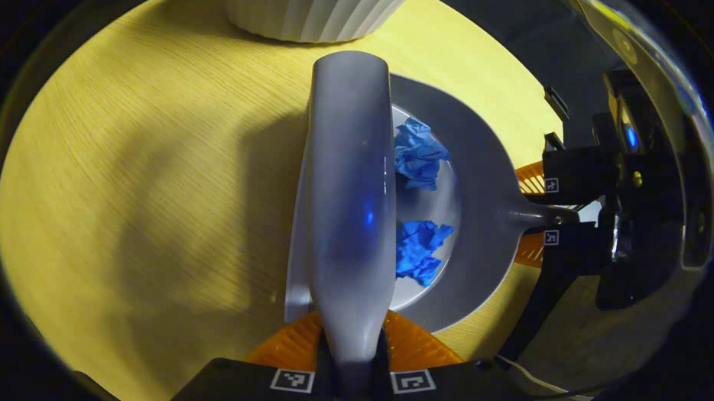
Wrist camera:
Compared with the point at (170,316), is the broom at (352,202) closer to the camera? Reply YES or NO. YES.
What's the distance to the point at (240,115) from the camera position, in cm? The depth of the point at (240,115) is 16.3 cm.
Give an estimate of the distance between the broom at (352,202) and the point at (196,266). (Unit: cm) The actual distance between the broom at (352,202) and the point at (196,266) is close to 13.1 cm.
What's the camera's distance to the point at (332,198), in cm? Along the camera's viewing axis, the point at (332,198) is 9.3 cm out.
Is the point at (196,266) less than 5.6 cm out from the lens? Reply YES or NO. NO.
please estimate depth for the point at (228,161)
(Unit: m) Seen from the camera, the point at (228,161) lies at a depth of 0.158 m.
